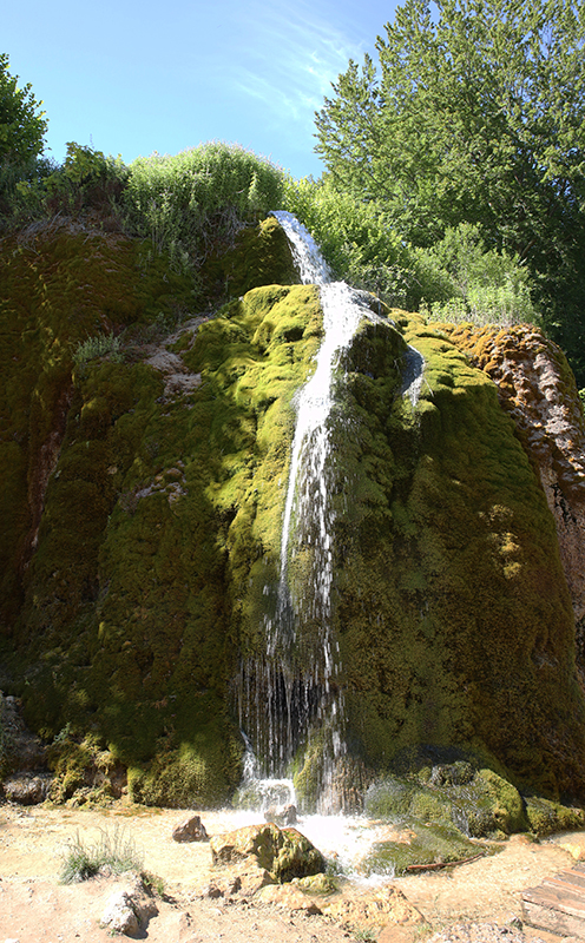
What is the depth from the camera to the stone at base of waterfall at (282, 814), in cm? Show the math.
Edges: (264, 814), (296, 814)
Real span across the view ≈ 26.8 cm
Span in the image = 296 - 264 = 32 px
Focal length ≈ 580 px
Distance = focal length * real span / span in the image = 580 * 26.8 / 32 = 485.8 cm
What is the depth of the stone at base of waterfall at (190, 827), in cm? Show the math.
Edges: (171, 834), (208, 834)
Real span across the view ≈ 27.6 cm
Span in the image = 208 - 171 = 37 px
Distance = focal length * real span / span in the image = 580 * 27.6 / 37 = 432.6 cm
